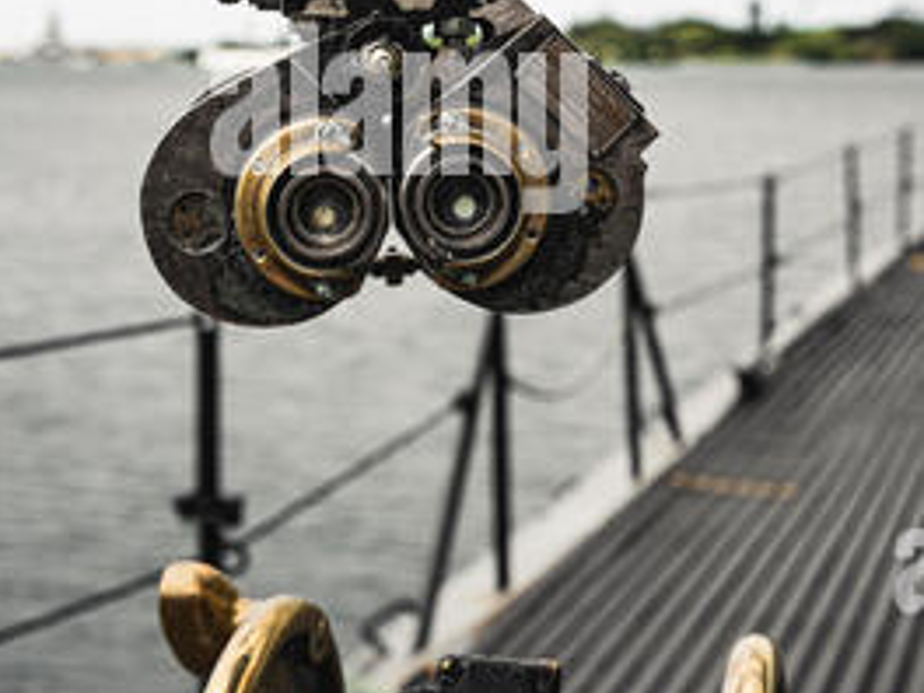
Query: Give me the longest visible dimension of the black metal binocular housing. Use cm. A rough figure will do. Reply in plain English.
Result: My estimate is 21 cm.
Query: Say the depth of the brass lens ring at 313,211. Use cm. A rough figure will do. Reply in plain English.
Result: Somewhere near 107 cm.
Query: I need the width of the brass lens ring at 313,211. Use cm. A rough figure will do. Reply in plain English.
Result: That'd be about 7 cm.
